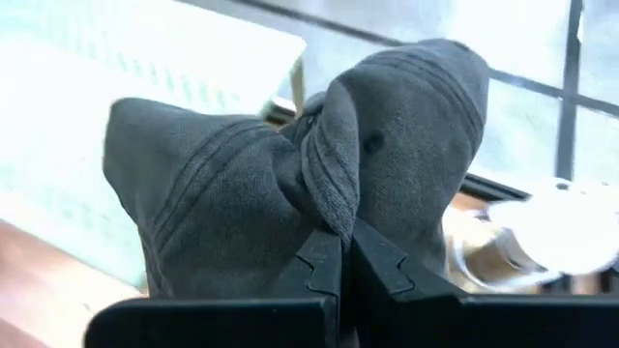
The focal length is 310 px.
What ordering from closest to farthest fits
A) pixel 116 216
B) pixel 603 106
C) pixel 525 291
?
pixel 116 216, pixel 525 291, pixel 603 106

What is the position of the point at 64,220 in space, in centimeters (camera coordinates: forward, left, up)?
(19.4, 15.8, -2.9)

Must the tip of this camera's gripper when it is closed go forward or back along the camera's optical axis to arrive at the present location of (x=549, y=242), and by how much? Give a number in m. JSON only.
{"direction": "forward", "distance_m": 0.120}

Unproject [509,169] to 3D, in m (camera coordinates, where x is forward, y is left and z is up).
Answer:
(1.413, -0.879, 0.021)

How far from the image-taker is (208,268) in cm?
11.6

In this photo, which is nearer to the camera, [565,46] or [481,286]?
[481,286]

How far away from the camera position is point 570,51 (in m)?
1.82

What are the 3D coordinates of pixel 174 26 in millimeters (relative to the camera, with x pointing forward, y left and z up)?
(285, 130, 136)

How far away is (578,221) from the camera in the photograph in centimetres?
22.5

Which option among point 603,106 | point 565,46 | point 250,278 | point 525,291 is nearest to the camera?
point 250,278

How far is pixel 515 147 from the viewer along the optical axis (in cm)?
147.4

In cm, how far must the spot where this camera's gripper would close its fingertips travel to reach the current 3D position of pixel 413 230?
2.6

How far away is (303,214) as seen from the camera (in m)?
0.11

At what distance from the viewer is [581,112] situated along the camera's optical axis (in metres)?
1.60

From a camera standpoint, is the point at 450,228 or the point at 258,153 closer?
the point at 258,153

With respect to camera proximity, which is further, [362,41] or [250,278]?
[362,41]

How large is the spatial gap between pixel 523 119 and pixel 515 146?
188 mm

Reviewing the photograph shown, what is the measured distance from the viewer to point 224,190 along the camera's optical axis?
11.0cm

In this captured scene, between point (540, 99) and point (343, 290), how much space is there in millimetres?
1988

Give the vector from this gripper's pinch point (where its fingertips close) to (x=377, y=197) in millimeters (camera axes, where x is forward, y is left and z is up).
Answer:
(0, -11, 10)

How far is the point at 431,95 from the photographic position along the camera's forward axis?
0.12 metres

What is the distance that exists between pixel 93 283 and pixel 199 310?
37.2 centimetres

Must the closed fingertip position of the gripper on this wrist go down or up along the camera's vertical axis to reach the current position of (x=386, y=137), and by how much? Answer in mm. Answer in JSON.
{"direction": "up", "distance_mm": 32}

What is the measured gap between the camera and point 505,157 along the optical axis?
1.45 m

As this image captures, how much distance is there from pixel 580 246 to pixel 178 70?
1.095 feet

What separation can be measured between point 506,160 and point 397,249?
161.0 cm

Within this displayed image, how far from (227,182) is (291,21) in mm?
1937
